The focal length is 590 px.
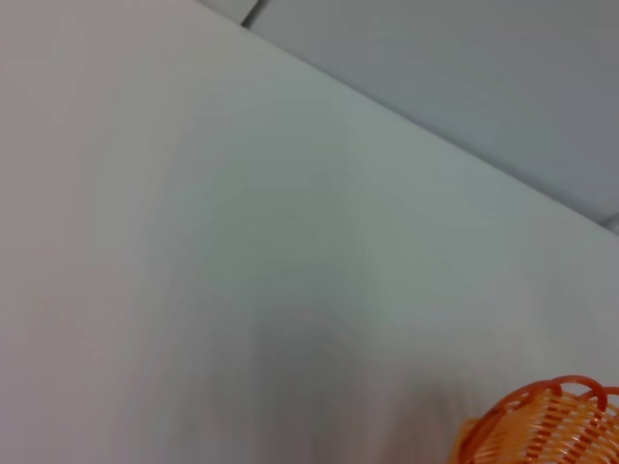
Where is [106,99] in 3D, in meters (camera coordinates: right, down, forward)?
(-0.082, -0.057, 0.250)

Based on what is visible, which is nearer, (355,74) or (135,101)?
(135,101)

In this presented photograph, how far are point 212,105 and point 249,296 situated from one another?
3.97 inches

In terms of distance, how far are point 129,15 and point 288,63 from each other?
0.100 metres

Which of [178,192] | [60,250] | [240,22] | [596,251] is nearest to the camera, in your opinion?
[60,250]

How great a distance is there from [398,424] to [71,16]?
23.0 cm

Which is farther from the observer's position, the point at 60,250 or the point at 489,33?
the point at 489,33

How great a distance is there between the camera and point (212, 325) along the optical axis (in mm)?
227

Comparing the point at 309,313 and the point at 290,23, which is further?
the point at 290,23

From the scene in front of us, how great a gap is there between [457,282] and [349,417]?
0.438ft

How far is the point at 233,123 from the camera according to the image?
292mm

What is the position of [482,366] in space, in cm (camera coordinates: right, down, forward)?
(9.8, 7.3, 32.5)

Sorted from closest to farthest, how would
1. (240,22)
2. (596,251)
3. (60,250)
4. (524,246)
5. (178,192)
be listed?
(60,250) → (178,192) → (240,22) → (524,246) → (596,251)

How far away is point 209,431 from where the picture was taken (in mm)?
207

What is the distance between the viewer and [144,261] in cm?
22.2

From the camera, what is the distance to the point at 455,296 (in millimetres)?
341

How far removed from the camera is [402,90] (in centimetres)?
38.9

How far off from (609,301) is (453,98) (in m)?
0.218

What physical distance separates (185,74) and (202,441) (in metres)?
0.172

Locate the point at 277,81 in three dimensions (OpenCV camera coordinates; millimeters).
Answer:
(-15, -86, 332)

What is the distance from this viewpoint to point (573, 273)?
456mm

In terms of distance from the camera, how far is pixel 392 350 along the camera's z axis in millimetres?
285

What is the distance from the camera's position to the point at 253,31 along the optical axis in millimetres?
341
